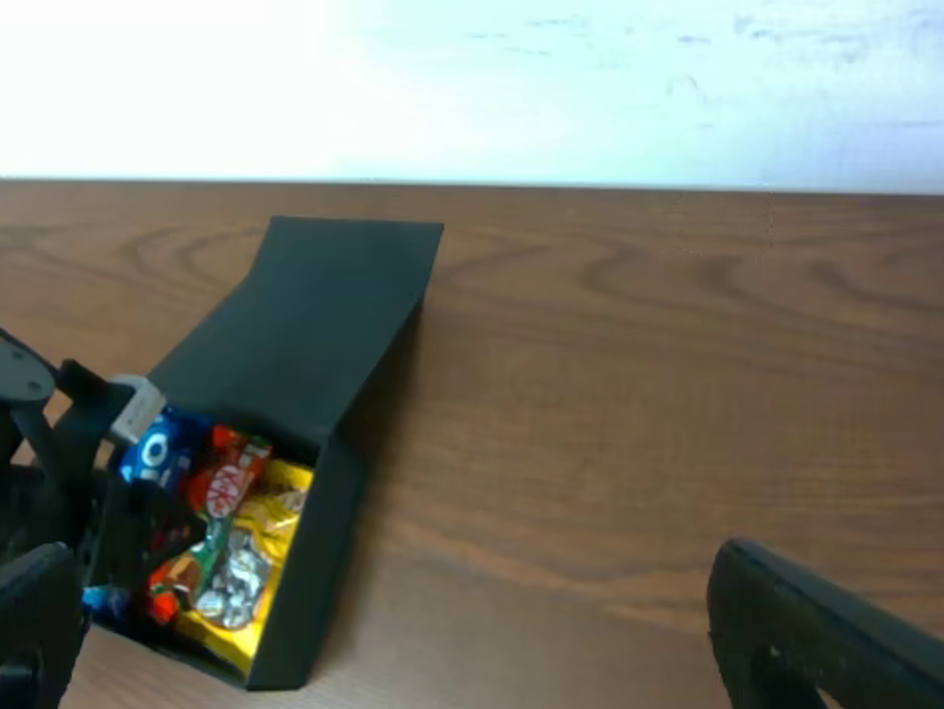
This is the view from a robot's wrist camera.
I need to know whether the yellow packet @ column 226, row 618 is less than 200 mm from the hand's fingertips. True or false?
False.
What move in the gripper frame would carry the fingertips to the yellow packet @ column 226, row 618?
Left: 120 mm, then down: 303 mm, then forward: 279 mm.
